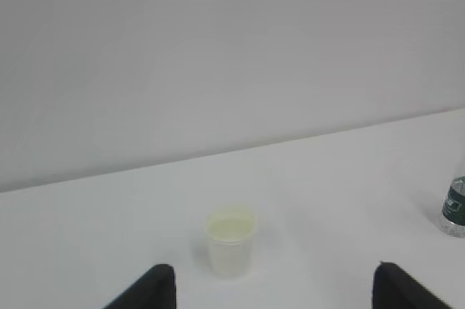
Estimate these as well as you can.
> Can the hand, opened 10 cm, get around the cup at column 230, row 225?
yes
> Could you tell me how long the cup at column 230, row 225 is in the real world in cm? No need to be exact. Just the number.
10
